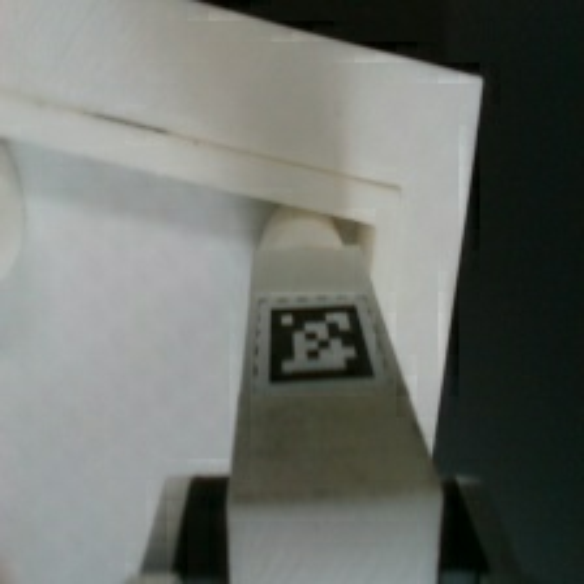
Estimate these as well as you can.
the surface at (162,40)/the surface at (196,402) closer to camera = the surface at (162,40)
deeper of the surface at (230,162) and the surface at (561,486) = the surface at (561,486)
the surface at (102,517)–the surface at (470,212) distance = 15.8cm
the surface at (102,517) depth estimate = 16.6cm
